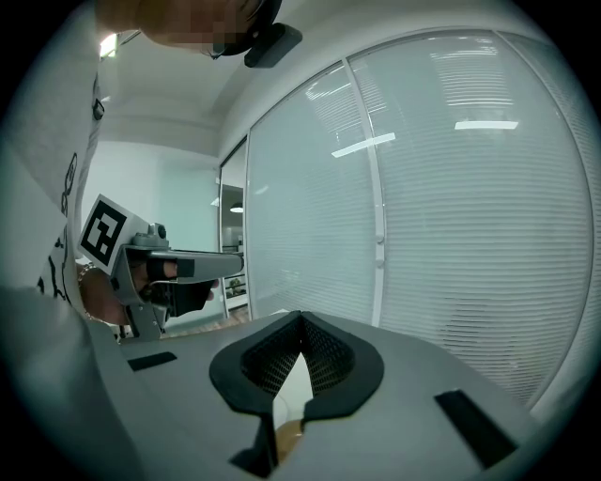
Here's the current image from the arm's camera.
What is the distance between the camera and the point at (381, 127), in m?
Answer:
0.529 m
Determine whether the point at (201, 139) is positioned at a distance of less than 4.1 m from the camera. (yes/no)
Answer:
Yes
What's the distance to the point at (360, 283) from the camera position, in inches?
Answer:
24.9 in
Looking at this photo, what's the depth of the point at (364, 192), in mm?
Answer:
614 mm
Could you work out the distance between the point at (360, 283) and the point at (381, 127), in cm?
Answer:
76.5 cm
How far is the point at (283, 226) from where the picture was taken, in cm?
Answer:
97.6 cm
